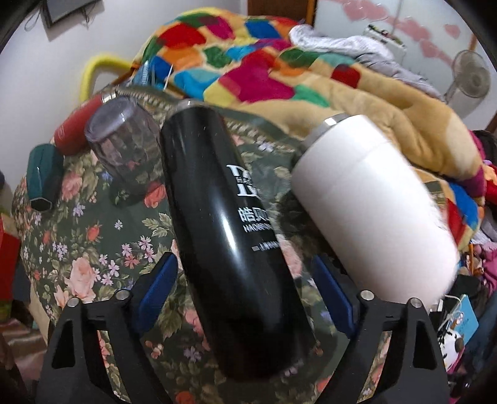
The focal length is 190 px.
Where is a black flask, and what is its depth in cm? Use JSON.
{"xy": [257, 331], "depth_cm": 7.7}
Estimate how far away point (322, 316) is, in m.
0.125
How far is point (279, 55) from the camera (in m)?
0.441
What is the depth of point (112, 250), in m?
0.155
